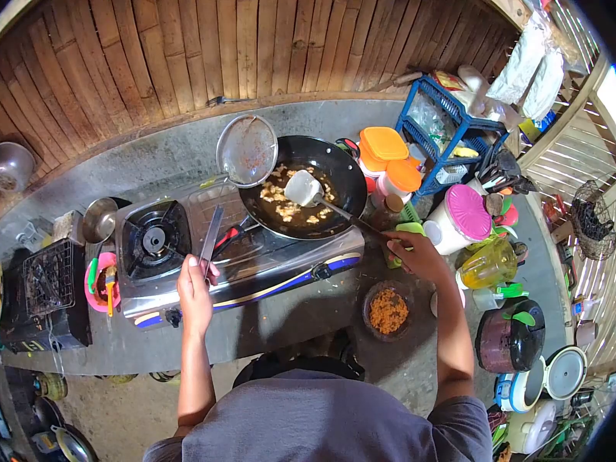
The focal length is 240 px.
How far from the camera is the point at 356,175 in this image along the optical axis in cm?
60.9

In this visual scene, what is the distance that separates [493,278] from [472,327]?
0.820 feet

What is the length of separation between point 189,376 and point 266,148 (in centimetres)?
47.2

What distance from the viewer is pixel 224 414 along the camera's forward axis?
7.44 inches

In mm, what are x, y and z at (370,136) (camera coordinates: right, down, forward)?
(217, -322, 745)

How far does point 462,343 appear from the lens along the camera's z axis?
306 mm

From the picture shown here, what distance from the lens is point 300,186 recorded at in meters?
0.570

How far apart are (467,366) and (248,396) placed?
1.182ft

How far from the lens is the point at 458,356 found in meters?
0.303

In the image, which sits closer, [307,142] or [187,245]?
[187,245]

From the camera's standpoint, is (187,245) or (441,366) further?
(187,245)

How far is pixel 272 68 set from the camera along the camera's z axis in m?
0.501

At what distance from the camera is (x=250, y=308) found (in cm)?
64.1

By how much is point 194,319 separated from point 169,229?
0.385 meters

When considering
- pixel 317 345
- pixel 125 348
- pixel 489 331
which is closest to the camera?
pixel 125 348

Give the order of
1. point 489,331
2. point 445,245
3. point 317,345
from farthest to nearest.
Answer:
1. point 317,345
2. point 445,245
3. point 489,331

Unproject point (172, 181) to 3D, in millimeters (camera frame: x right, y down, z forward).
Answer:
(-473, -177, 725)

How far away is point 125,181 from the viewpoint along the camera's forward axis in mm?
605

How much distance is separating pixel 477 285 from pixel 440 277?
57.4cm

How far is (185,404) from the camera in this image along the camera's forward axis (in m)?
0.272

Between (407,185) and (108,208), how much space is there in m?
1.172

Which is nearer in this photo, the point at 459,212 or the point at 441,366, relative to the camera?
the point at 441,366

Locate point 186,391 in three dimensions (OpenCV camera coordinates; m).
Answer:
(-0.191, 0.261, 0.281)
